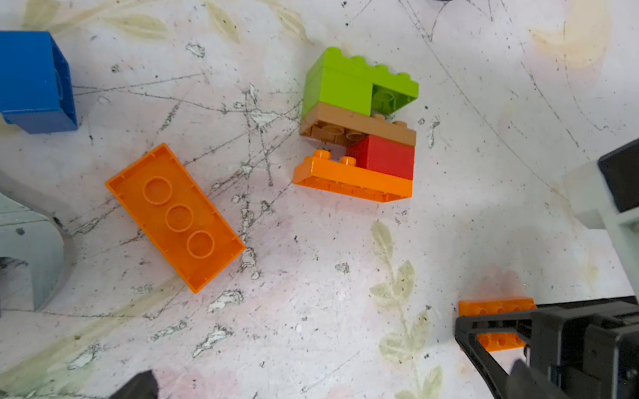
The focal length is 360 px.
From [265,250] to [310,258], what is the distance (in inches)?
1.07

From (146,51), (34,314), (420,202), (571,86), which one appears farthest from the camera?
(571,86)

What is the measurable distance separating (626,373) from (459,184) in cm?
14.0

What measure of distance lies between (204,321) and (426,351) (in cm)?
14.1

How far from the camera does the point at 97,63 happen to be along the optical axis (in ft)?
0.607

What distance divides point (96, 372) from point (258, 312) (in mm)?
76

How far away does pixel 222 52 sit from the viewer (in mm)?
208

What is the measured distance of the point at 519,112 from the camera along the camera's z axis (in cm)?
29.3

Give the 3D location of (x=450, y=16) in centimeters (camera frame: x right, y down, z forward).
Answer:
(10.3, -13.5, 27.5)

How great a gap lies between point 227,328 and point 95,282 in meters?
0.066

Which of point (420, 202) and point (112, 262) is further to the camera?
point (420, 202)

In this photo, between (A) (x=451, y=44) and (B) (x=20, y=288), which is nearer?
(B) (x=20, y=288)

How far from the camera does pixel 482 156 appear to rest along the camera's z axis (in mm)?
273

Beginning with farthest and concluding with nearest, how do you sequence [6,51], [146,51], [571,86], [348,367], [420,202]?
[571,86]
[420,202]
[348,367]
[146,51]
[6,51]

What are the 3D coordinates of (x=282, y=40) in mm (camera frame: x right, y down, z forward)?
(-23, -92, 222)

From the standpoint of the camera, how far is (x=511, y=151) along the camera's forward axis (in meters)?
0.285

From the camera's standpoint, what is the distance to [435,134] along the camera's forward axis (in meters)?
0.259

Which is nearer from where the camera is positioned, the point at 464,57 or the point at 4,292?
the point at 4,292

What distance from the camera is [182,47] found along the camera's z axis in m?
0.200

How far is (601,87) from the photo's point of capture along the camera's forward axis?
1.117ft

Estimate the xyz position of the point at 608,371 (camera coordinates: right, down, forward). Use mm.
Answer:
(122, 68, 150)

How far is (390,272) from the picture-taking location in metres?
0.233

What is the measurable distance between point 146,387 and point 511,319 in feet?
0.594
